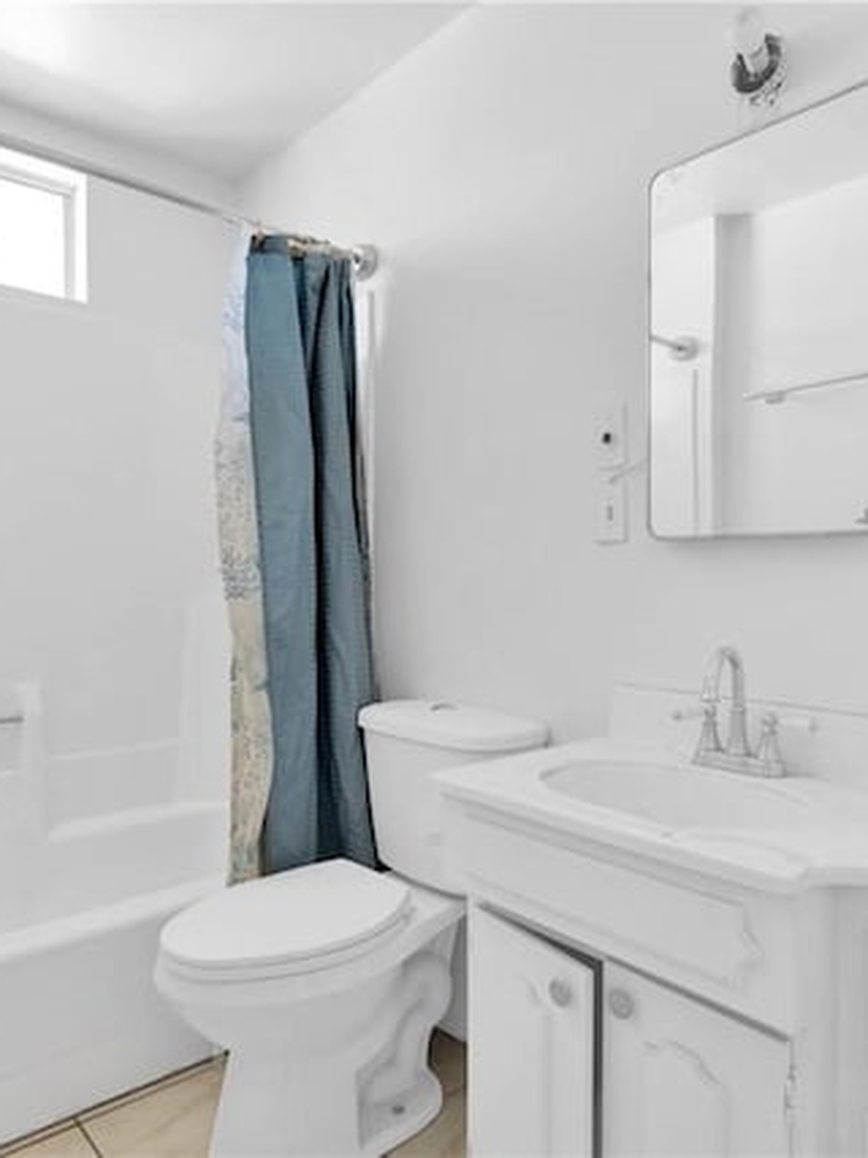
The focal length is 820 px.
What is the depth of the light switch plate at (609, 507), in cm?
159.0
